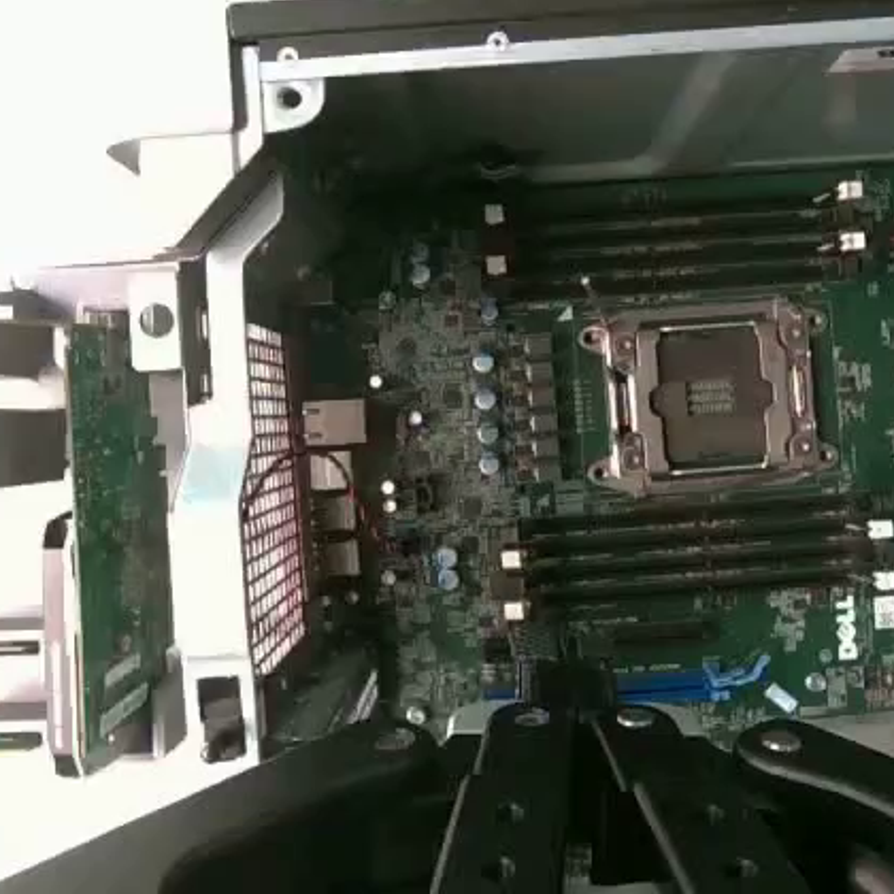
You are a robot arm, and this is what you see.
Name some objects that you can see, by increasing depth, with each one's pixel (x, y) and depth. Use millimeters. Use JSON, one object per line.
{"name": "green circuit board", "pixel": [120, 573], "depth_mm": 303}
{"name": "blue plastic part", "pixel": [673, 680], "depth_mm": 341}

